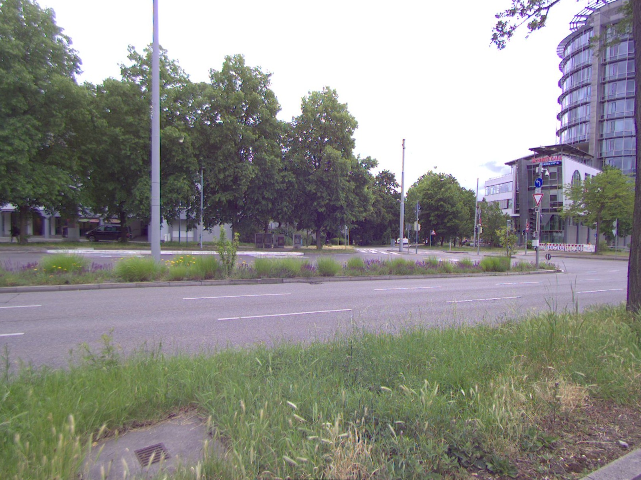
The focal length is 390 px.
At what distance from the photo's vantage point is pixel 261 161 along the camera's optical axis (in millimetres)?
31952

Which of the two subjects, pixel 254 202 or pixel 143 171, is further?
pixel 254 202

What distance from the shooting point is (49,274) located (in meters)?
11.7

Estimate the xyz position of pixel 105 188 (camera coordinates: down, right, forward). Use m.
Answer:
(-3.87, -16.63, 30.51)

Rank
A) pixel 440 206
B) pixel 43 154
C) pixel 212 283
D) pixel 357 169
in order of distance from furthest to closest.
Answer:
pixel 440 206
pixel 357 169
pixel 43 154
pixel 212 283

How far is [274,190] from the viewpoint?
32813 mm

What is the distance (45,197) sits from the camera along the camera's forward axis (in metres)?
25.0

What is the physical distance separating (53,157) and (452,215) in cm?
5616

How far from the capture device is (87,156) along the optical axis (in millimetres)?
27062

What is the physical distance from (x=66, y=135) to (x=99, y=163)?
501 cm

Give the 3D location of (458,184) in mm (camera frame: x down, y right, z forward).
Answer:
(-9837, 25629, 73100)

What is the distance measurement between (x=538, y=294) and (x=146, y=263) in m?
12.3

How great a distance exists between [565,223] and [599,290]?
234 feet

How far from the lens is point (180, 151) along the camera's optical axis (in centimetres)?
2980

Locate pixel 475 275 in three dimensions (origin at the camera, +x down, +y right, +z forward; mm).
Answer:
(1579, 7236, 18394)

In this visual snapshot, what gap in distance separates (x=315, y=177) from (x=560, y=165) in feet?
156

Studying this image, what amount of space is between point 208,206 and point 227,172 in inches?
130

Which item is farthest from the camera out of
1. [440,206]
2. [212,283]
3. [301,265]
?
[440,206]

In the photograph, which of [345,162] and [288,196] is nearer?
[345,162]

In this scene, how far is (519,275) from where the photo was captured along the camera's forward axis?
18.7 metres

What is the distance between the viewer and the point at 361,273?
16.6 metres

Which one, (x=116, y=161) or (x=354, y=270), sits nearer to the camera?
(x=354, y=270)

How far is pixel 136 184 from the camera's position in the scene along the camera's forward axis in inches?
1117
